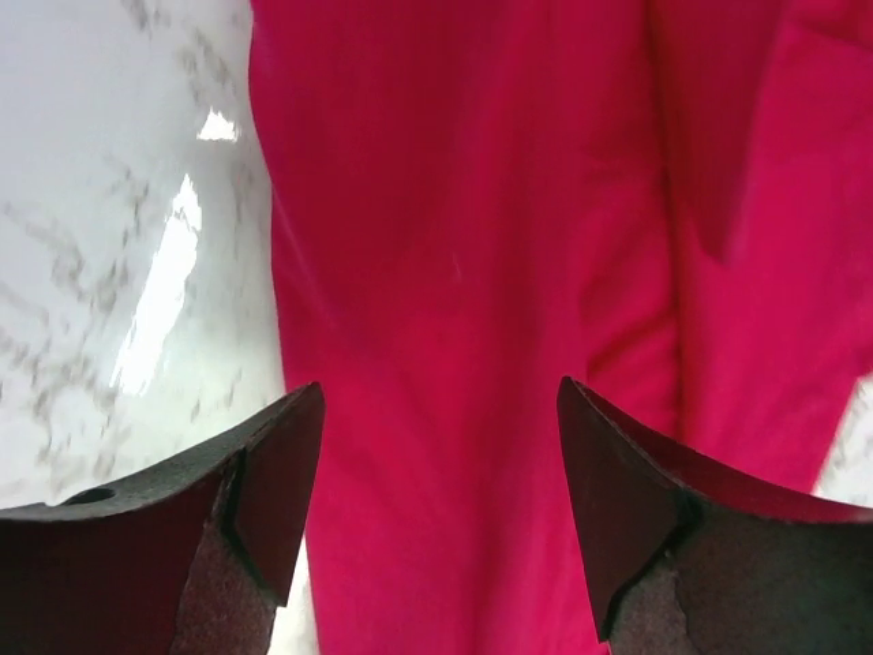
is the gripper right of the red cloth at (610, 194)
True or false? false
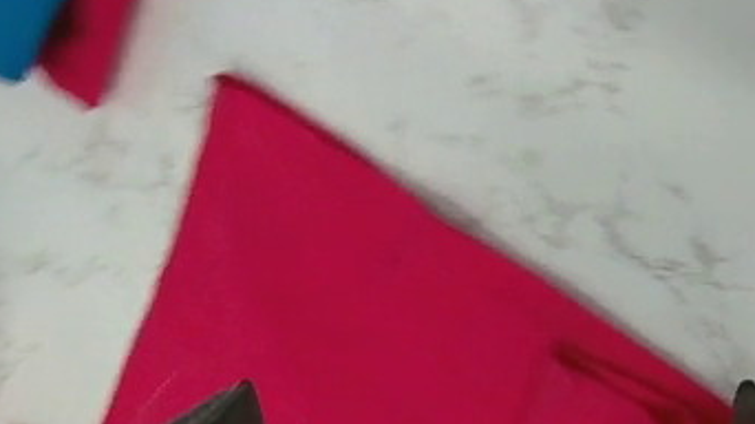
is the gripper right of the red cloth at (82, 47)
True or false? true
